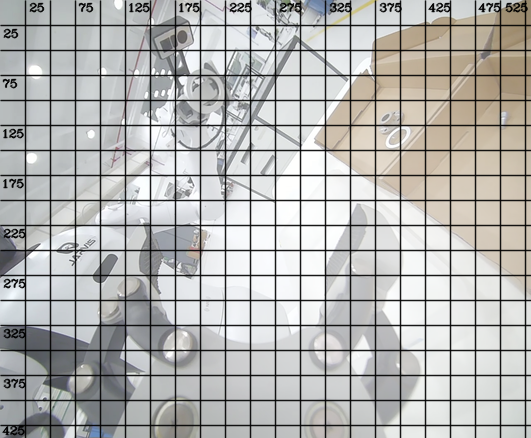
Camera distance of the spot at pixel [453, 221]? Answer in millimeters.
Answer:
249 millimetres.
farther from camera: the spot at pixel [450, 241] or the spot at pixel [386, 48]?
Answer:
The spot at pixel [386, 48].
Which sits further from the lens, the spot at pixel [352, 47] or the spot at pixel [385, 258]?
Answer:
The spot at pixel [352, 47].
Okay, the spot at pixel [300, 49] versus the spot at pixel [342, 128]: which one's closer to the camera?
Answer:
The spot at pixel [342, 128].
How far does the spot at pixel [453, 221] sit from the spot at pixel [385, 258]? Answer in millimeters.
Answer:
278 millimetres.
